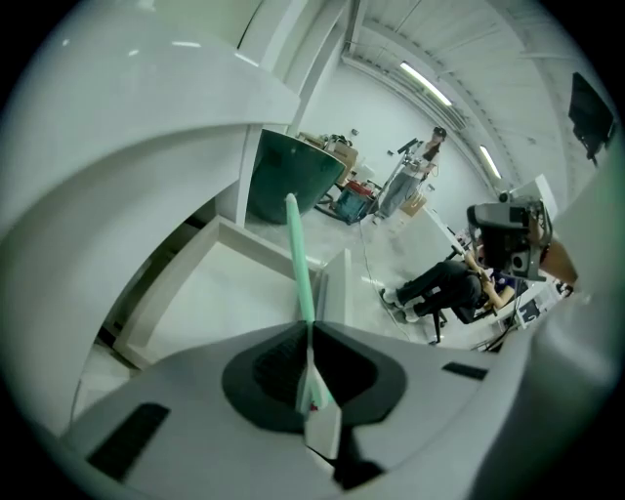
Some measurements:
which is deeper the spot at pixel (258, 191) or the spot at pixel (395, 137)
The spot at pixel (395, 137).
Give the 3D distance separating the spot at pixel (258, 191) and the spot at pixel (417, 252).
About 192 cm.
What distance separates the spot at pixel (427, 217) from the spot at pixel (266, 219)?
About 211 cm.
Looking at this photo, what's the depth of the spot at pixel (401, 222)?
About 270 cm.
